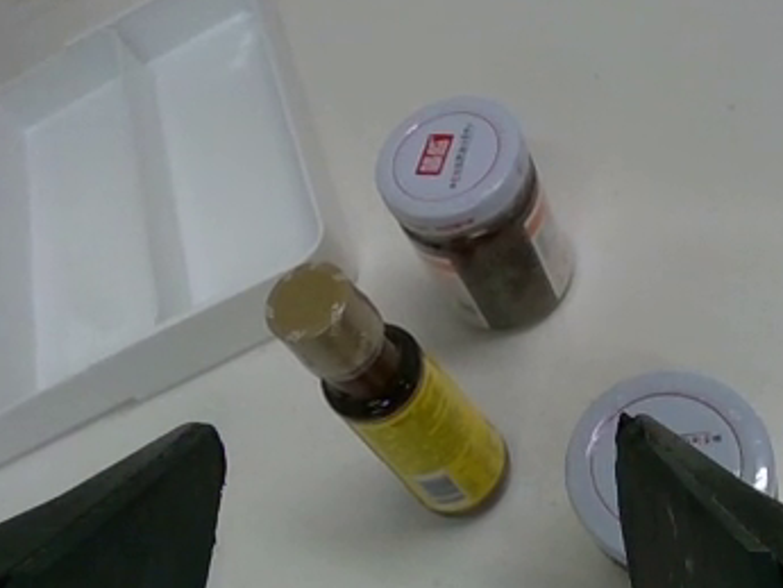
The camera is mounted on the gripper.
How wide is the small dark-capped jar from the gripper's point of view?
5.5 centimetres
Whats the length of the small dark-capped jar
10.6 centimetres
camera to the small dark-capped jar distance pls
34.4 centimetres
